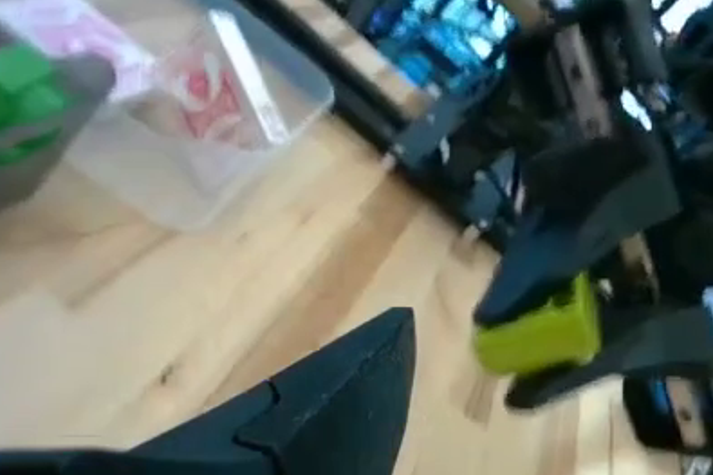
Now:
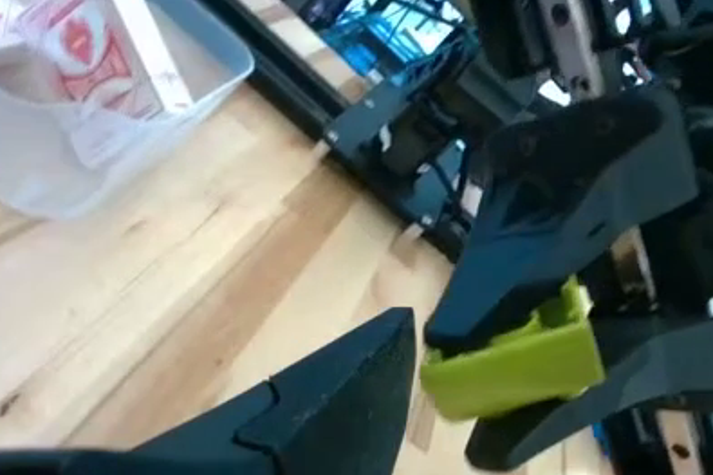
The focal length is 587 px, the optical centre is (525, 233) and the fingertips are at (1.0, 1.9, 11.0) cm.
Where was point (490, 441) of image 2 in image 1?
[523, 388]
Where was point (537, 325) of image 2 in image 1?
[551, 307]
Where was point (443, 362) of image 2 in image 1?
[486, 332]
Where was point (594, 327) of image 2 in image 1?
[600, 310]
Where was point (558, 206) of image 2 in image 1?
[576, 220]
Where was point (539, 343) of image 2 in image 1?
[552, 321]
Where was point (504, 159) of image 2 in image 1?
[535, 183]
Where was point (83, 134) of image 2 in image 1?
[203, 161]
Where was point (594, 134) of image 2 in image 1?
[601, 165]
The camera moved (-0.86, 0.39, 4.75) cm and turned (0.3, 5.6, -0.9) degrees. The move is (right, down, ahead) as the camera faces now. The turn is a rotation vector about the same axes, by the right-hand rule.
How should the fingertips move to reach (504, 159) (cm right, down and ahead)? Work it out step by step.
Same point in image 1: (535, 183)
Lens distortion: small
With the camera's turn undone = (535, 183) rotated by (-0.3, -5.6, 0.9) degrees = (478, 186)
Shift in y = 186 − 159 = 27 px
Pixels from centre = 186 − 233 = -47 px
Depth = (focal length × move down − pixels from centre × move ahead) / shift = (587 × 0.39 − (-47) × 4.75) / 27 = (228.93 − (-223.25)) / 27 = 452.18 / 27 = 16.7 cm
Right of the camera = (x − centre x) × depth / focal length = (504 − 525) × 16.7 / 587 = -0.6 cm
Down from the camera = (y − centre y) × depth / focal length = (159 − 233) × 16.7 / 587 = -2.1 cm
Offset = (right, down, depth) − fingertips = (-0.6, -2.1, 16.7) − (1.0, 1.9, 11.0) = (-1.6, -4.0, 5.7) cm
Is that point where the fingertips would close? no
